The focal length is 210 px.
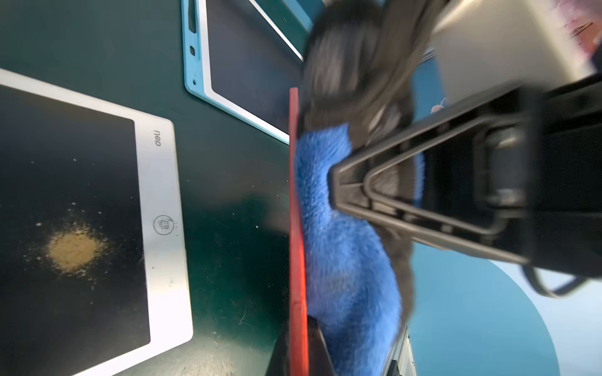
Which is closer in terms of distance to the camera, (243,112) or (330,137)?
(330,137)

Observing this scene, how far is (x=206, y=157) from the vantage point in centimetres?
18.6

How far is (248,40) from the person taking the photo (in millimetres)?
260

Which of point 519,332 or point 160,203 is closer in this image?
point 160,203

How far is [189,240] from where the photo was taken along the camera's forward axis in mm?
162

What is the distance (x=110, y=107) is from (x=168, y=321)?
0.445 feet

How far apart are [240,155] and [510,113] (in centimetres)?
19.9

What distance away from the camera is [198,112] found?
0.616ft

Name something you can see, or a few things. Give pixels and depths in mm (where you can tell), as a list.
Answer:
- red drawing tablet (294, 211)
- blue cloth (345, 260)
- desk (228, 163): 205 mm

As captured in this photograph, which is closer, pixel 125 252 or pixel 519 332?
pixel 125 252

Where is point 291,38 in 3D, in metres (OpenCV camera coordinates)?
(-0.011, -0.266, 0.363)

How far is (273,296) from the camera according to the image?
22.3 centimetres

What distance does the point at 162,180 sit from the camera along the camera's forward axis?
152 mm

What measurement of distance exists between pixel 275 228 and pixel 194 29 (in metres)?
0.201

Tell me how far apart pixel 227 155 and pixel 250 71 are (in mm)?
114

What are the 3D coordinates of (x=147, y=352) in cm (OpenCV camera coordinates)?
(-9.2, 8.5, 12.8)

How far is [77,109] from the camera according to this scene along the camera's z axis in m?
0.122

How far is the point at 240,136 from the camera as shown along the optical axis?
0.225 metres
